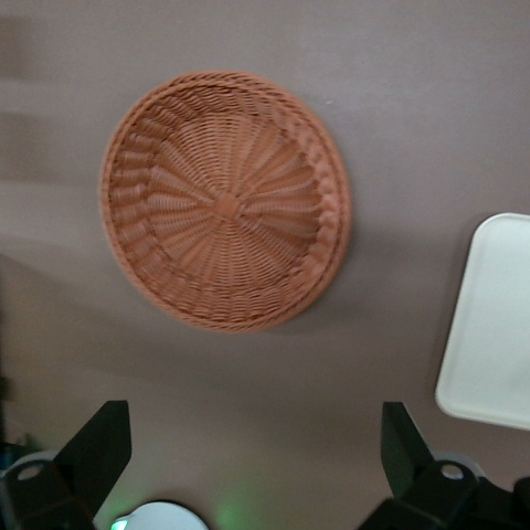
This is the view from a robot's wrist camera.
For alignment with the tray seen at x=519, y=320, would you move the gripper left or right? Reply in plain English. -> My answer: right.
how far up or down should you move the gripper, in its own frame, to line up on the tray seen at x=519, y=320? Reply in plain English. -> Go 2.5 inches down.
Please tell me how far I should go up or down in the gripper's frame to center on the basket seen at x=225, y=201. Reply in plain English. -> About 3.0 inches up.
